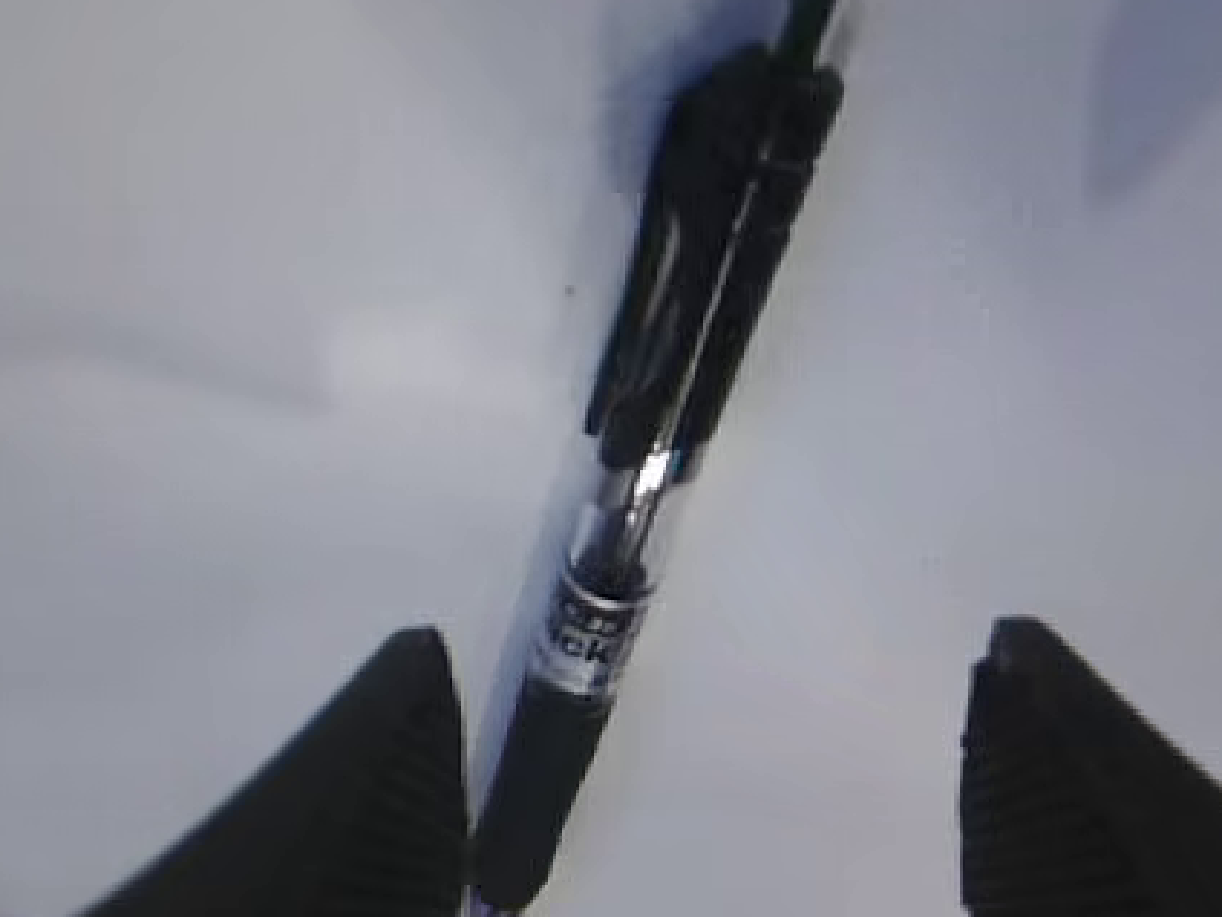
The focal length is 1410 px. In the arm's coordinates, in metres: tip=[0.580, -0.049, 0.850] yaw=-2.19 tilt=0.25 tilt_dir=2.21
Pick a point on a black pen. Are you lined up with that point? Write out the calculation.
Black pen: at (681, 350)
Where the gripper would land: (728, 376)
Gap right in the picture ≈ -0.005 m
Gap up in the picture ≈ 0.002 m
Picture right, in the arm's axes = (cos(yaw), sin(yaw)) = (cos(-2.19), sin(-2.19)) = (-0.580, -0.814)
Picture up, in the arm's axes = (-sin(yaw), cos(yaw)) = (0.814, -0.580)
Move = gap right × picture right + gap up × picture up = -0.005 × (-0.580, -0.814) + 0.002 × (0.814, -0.580) = (0.005, 0.003) m
Target = tip + move = (0.580, -0.049) + (0.005, 0.003) = (0.585, -0.046) m
Distance to move = √(0.005² + 0.003²) = 0.006 m
Lined up (within 0.02 m)? 0.006 < 0.02, so yes
